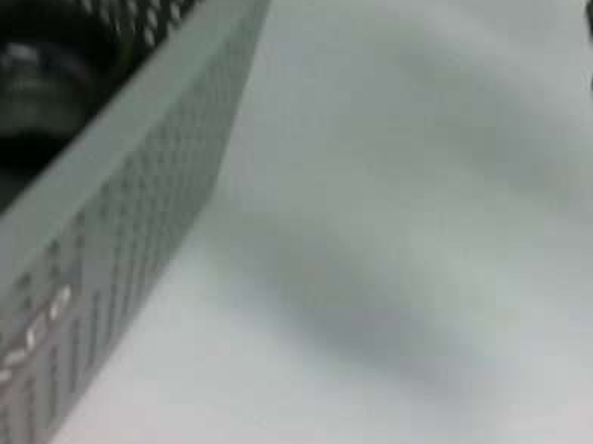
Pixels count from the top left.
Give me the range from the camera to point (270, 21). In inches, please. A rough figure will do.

approx. 17 in

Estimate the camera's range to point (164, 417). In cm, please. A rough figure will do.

approx. 32 cm

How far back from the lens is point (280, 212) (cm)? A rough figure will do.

approx. 38 cm

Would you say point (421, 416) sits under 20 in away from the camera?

yes

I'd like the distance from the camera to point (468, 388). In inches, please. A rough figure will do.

approx. 14 in

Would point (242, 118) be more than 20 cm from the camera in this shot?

yes

